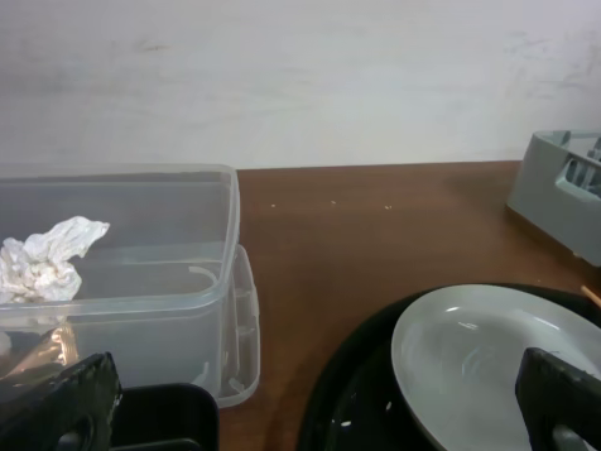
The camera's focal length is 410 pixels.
Q: how far are the fingertips from the white napkin @ (43, 258)? [inches] No need to be exact. Write numbers in words.
Answer: Twelve inches.
Q: how far are the fingertips from the pale grey-green plate @ (510, 354)? [inches] No need to be exact. Write numbers in words.
Answer: Eleven inches.
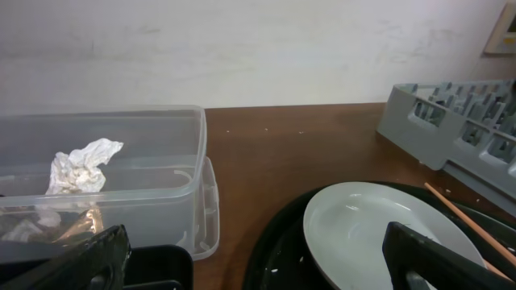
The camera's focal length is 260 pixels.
Q: how far are the fingertips from the plate @ (363, 225)? [inches] No need to be exact. Write numbers in words.
Answer: Eleven inches.
